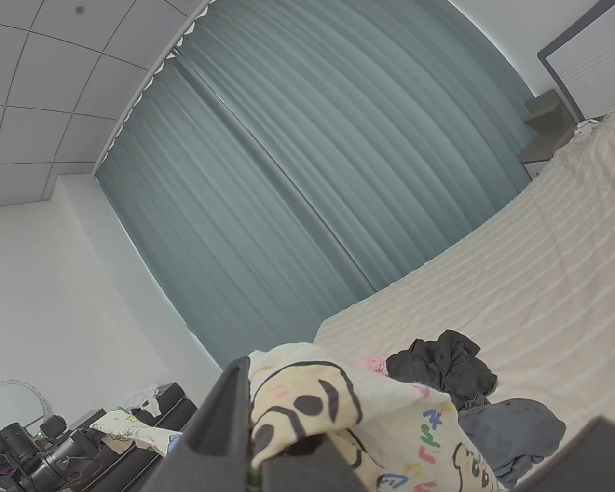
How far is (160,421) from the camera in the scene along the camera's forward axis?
1.499 meters

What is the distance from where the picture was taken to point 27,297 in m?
1.263

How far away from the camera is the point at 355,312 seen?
55.45 inches

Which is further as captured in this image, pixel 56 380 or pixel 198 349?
pixel 198 349

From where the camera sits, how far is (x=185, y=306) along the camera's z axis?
2175mm

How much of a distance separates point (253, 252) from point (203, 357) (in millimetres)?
1223

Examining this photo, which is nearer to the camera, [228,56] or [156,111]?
[228,56]

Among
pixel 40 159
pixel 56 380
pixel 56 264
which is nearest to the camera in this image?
pixel 56 380

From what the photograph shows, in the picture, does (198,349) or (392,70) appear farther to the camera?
(198,349)

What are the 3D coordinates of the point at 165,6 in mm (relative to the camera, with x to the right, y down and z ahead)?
(-966, -1852, 1193)

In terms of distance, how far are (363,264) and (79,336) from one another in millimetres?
2436

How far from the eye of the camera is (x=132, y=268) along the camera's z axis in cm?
201.9

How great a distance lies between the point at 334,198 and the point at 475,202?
0.916 m

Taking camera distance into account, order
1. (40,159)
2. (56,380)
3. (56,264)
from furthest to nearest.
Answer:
(56,264)
(40,159)
(56,380)

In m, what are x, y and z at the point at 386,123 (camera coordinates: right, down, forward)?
(0.523, -0.749, 1.477)

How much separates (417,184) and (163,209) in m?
2.047

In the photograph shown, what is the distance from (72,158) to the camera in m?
1.703

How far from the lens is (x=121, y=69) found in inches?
54.67

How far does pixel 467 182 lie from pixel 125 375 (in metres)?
3.055

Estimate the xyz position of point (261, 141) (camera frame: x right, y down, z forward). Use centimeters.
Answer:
(-30.3, -74.0, 165.7)

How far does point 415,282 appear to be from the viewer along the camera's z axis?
1.243 meters

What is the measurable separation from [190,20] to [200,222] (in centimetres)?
178.5

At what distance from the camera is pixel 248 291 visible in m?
1.984
